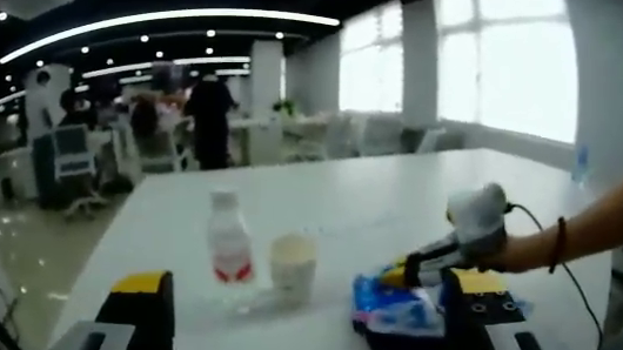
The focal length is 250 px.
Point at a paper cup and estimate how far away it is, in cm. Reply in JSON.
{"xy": [293, 250], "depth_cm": 32.6}
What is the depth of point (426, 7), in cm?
245.9
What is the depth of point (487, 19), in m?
1.770
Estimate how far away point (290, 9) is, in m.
3.916
